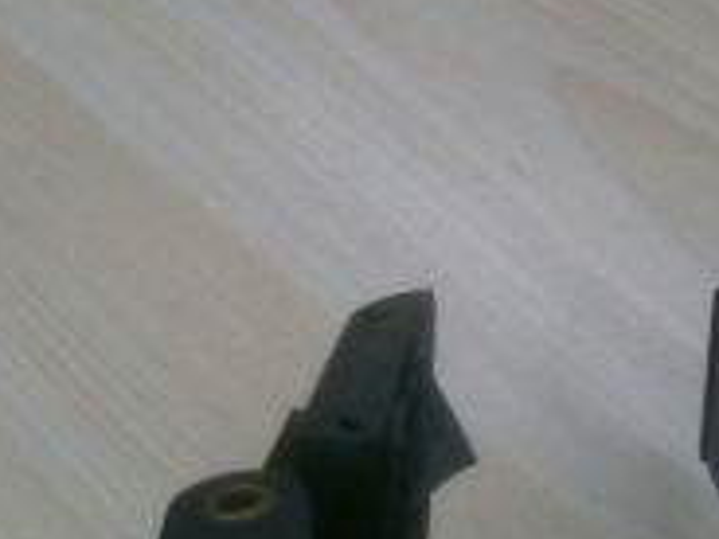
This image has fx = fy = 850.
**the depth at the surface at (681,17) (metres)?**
Approximately 0.165 m.

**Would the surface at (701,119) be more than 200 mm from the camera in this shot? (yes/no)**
No.

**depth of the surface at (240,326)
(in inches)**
6.4 in.

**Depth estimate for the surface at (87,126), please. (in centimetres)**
It's 19.2 cm away.

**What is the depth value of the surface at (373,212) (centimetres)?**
Maybe 16.6 cm.

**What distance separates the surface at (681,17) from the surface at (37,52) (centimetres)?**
That's roughly 14.0 cm.

